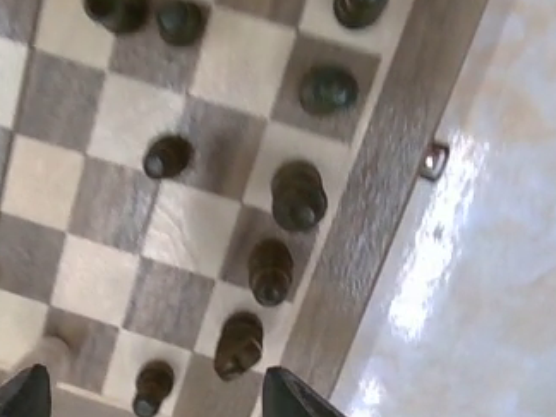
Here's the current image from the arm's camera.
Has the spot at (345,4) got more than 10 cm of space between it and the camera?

Yes.

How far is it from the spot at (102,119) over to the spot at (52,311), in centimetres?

7.8

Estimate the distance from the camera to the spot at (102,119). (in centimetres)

24.2

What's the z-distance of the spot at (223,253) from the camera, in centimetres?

25.1

